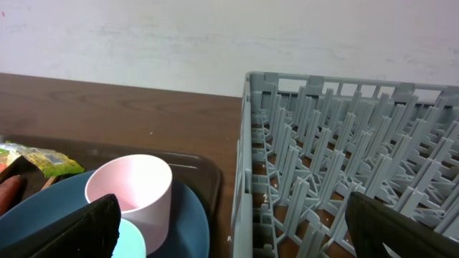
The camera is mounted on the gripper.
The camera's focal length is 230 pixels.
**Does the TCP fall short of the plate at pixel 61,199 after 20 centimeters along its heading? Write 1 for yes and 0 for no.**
0

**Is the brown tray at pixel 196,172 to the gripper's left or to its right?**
left

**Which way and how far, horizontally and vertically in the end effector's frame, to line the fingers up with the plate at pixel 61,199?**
left: 18.2 centimeters, then down: 10.5 centimeters

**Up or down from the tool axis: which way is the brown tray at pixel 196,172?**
down

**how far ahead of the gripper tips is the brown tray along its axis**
around 22.3 centimeters

